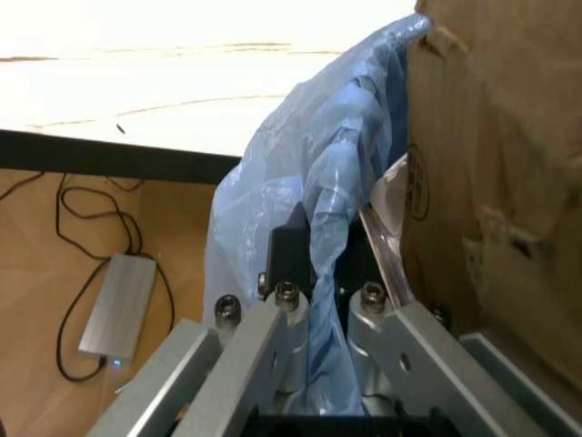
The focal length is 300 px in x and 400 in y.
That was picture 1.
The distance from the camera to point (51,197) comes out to 1.028 metres.
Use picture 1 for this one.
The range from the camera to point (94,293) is 0.915 metres.
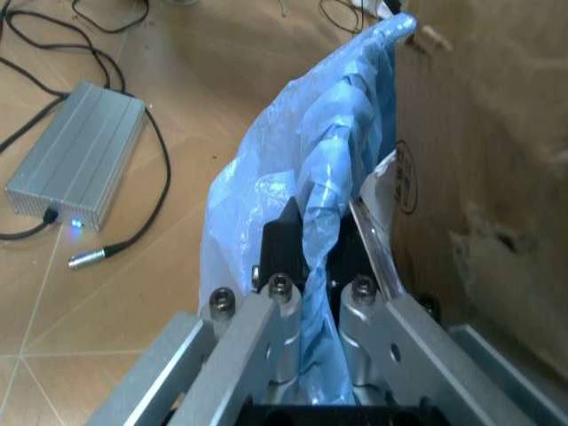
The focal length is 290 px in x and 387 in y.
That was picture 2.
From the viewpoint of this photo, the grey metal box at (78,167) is 0.511 metres away.
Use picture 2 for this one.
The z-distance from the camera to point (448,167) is 0.084 metres.
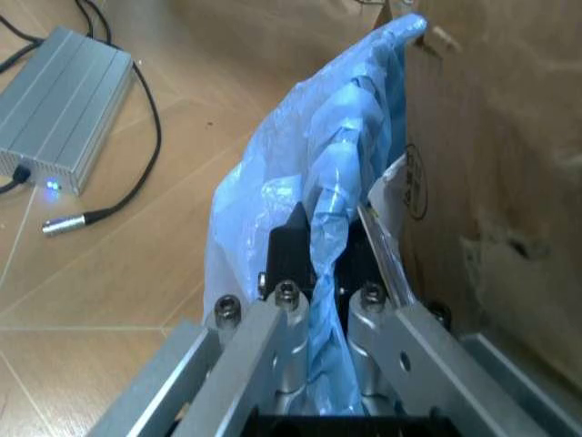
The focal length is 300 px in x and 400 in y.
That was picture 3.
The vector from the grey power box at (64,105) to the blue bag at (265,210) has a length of 0.512 metres.
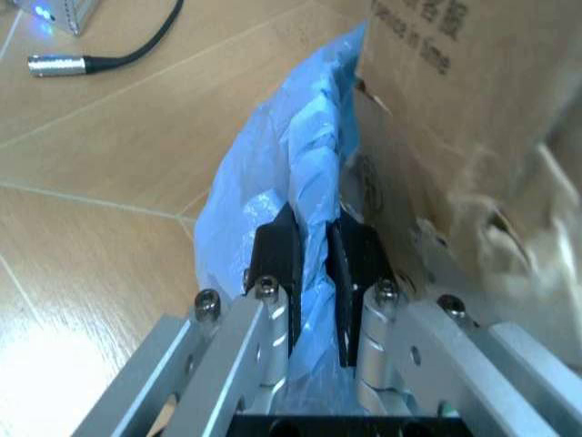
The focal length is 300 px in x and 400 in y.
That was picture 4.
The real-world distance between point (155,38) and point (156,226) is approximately 0.207 metres.
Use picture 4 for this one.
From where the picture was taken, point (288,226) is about 0.118 metres away.
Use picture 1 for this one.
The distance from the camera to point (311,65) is 0.353 metres.
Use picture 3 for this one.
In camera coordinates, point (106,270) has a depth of 0.433 metres.
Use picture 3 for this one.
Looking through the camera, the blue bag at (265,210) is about 0.145 metres away.
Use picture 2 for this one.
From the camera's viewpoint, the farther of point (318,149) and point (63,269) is point (63,269).
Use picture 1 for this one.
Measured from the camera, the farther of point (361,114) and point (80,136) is point (80,136).
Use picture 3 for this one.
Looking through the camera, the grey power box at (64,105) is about 0.484 metres away.
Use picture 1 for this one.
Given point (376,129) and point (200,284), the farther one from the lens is point (200,284).
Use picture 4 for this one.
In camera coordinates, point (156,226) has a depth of 0.321 metres.
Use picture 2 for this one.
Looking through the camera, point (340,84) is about 0.128 metres away.
